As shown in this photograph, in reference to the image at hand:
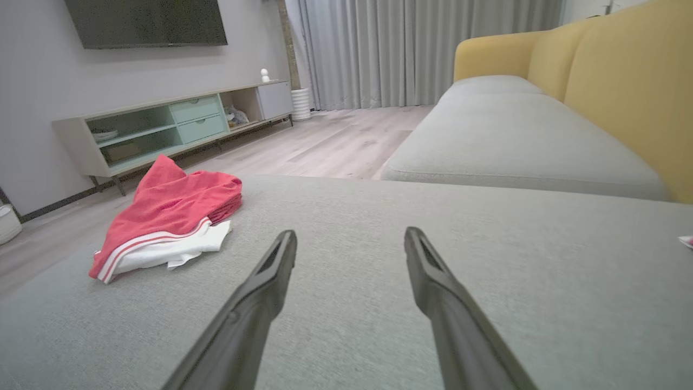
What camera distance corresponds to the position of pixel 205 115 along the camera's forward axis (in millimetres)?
2159

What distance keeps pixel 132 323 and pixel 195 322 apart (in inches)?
2.87

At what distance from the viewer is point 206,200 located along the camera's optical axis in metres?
0.391

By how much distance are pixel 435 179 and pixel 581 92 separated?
954 millimetres

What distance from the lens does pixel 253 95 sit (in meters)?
2.664

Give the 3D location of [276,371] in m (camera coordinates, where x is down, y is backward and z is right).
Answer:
(0.111, -0.191, -0.050)

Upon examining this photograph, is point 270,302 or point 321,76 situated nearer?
point 270,302

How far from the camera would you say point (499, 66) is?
228.0 cm

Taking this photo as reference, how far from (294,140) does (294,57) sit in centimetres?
142.4

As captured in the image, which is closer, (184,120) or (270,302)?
(270,302)

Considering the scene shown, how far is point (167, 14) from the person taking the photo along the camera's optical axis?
2009mm

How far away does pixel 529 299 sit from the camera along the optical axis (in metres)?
0.205

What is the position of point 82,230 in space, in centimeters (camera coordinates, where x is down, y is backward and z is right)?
(7.0, -134.3, -137.7)

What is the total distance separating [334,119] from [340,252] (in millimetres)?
3266

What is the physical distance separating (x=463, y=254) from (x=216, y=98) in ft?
8.303

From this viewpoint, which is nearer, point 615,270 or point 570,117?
point 615,270

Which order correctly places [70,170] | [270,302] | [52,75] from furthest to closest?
1. [70,170]
2. [52,75]
3. [270,302]

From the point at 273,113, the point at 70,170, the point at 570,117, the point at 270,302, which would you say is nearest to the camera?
the point at 270,302

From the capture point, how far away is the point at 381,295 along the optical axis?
0.751 feet

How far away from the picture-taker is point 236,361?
6.2 cm

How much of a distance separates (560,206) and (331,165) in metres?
1.548

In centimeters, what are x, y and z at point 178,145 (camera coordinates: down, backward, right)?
(-54.9, -204.3, -129.7)

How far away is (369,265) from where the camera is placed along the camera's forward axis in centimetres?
26.3
